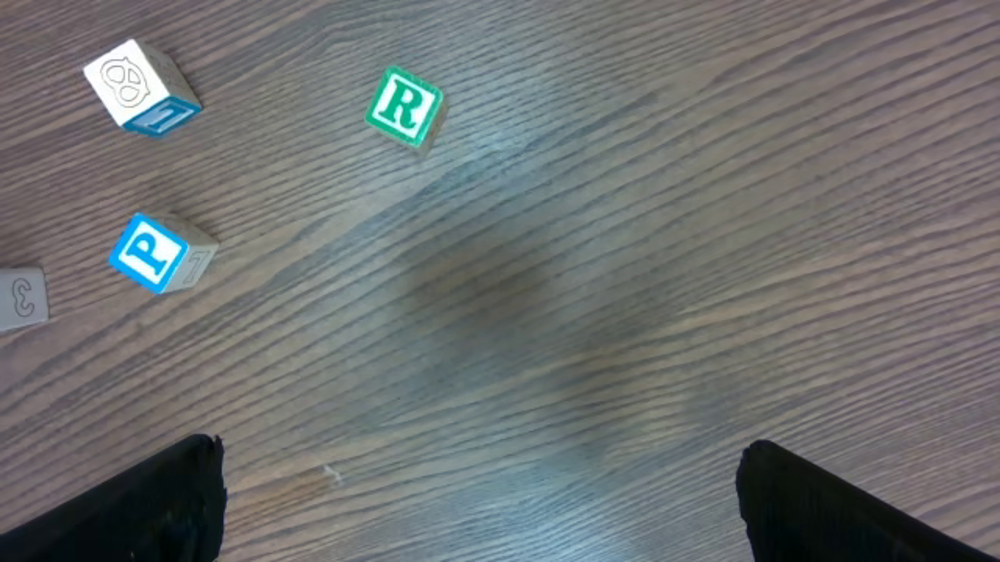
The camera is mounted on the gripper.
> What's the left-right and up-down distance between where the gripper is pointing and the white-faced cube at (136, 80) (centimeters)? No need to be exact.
Approximately 17cm to the left and 6cm up.
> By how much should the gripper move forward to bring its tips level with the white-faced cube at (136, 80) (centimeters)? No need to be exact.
I'd say 18cm.
